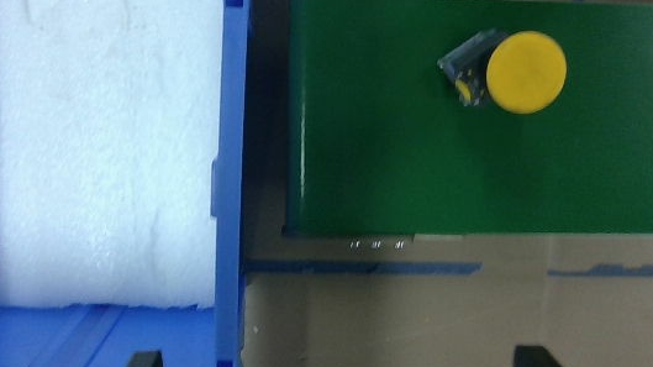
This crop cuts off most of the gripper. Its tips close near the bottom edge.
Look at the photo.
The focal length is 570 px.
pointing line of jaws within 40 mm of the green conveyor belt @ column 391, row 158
No
